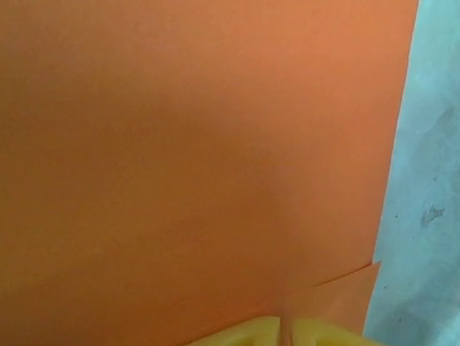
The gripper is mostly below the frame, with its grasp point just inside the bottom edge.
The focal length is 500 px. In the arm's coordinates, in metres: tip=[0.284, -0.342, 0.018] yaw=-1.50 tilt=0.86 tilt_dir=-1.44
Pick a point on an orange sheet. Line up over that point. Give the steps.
Orange sheet: at (148, 49)
Where the gripper would land: (271, 331)
Gap right in the picture ≈ -0.020 m
Gap up in the picture ≈ 0.057 m
Picture right, in the arm's axes = (cos(yaw), sin(yaw)) = (cos(-1.50), sin(-1.50)) = (0.071, -0.997)
Picture up, in the arm's axes = (-sin(yaw), cos(yaw)) = (0.997, 0.071)
Move = gap right · picture right + gap up · picture up = -0.020 · (0.071, -0.997) + 0.057 · (0.997, 0.071) = (0.055, 0.024) m
New position = tip + move = (0.284, -0.342) + (0.055, 0.024) = (0.339, -0.318) m
Distance to move = √(0.055² + 0.024²) = 0.060 m
Lined up before moving (within 0.02 m)? 0.060 ≥ 0.02, so no
